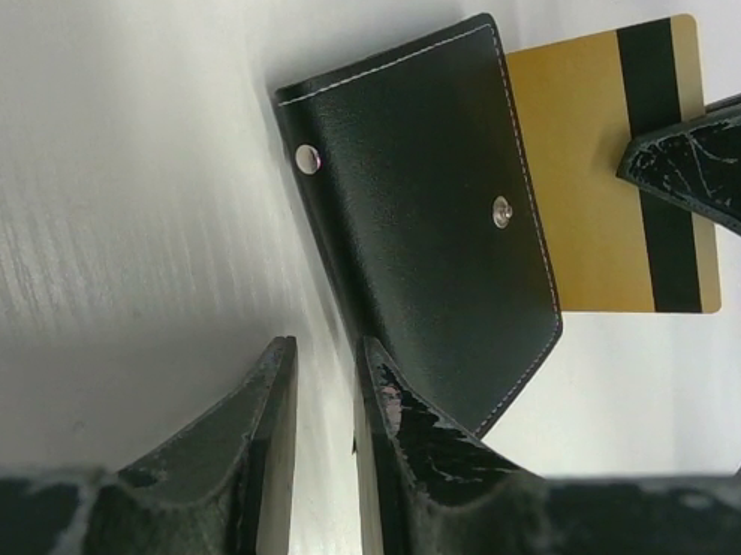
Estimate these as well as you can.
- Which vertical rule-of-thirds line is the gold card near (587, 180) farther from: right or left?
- Left.
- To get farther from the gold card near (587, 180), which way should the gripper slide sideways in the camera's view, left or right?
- Left.
